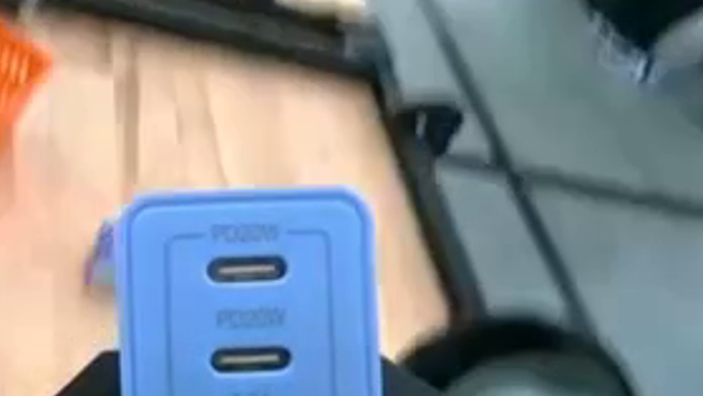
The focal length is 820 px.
Q: depth of the point at (462,81) relative to the point at (230,379), how much more
(in mm)
A: around 2664 mm
Q: How far does the camera sit from the point at (434,243) in mm?
A: around 646 mm
Q: Camera-to-point at (167,296) range in mm?
A: around 84 mm
Q: Please determine whether the point at (291,354) is closer to the camera than the point at (442,276). Write 1 for yes and 0 for no.
A: 1
Q: What's the camera's distance to the point at (668,8) in mm?
A: around 3503 mm
